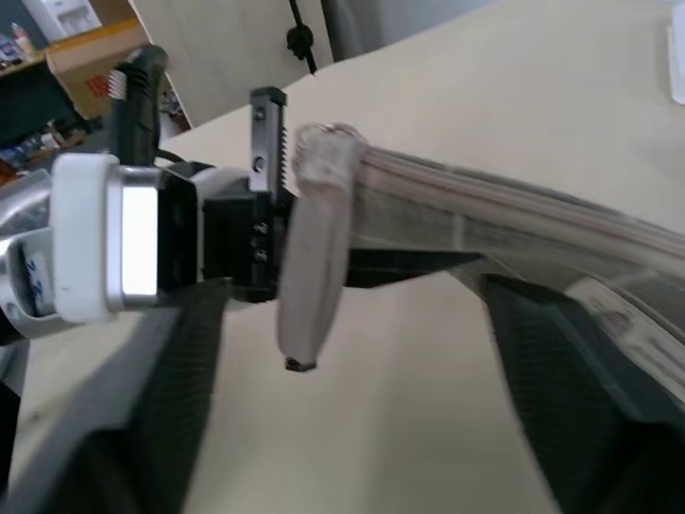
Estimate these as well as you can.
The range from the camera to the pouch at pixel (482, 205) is 0.093 m.
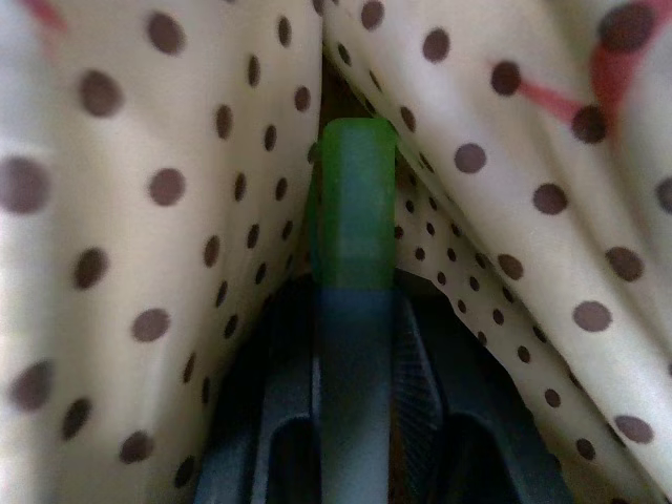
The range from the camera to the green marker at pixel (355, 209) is 0.082 m.
